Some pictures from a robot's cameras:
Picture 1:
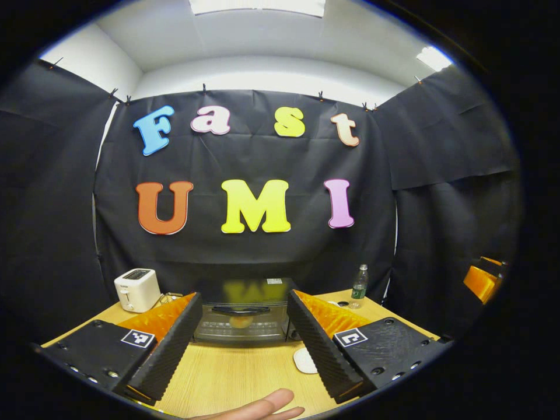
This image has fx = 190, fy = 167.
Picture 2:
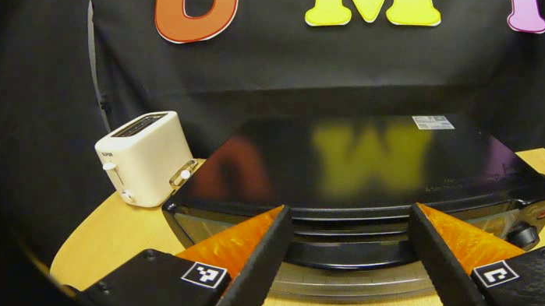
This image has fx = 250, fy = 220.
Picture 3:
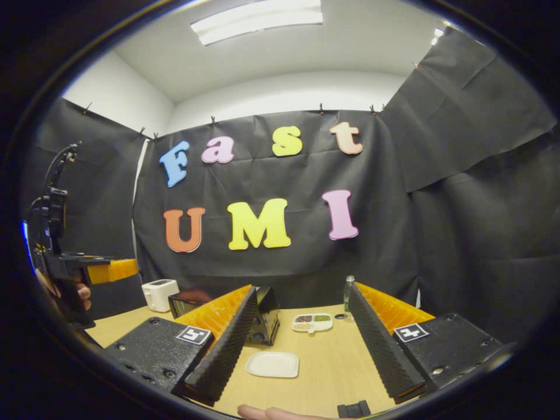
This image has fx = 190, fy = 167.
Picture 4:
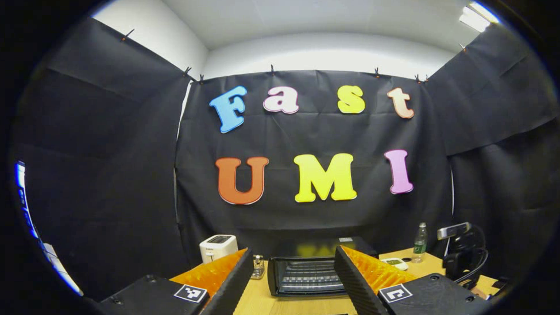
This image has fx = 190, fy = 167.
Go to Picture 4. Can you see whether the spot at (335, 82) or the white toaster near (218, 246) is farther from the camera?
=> the spot at (335, 82)
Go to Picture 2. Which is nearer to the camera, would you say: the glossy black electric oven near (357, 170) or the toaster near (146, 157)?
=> the glossy black electric oven
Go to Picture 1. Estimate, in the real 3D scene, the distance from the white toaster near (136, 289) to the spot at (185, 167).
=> 68.2 centimeters
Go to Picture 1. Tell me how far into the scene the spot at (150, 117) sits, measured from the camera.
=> 78.3 centimeters
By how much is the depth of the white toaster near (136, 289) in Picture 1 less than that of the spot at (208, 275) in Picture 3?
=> 54.7 centimeters
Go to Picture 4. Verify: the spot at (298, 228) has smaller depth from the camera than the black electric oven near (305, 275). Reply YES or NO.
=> NO
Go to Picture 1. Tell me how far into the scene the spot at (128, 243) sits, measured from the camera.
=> 68.1 centimeters
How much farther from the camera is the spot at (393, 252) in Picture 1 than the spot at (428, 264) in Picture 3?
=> 20.8 centimeters
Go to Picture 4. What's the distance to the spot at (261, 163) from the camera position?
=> 100.3 centimeters
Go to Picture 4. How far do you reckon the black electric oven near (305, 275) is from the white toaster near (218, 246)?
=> 34.8 centimeters
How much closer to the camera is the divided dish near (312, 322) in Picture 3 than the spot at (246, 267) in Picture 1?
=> 20.7 centimeters
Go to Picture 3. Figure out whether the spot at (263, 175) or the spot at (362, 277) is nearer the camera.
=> the spot at (362, 277)
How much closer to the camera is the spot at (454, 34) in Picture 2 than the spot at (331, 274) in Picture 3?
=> 53.0 centimeters
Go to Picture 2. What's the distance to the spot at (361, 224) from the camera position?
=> 14.0 centimeters
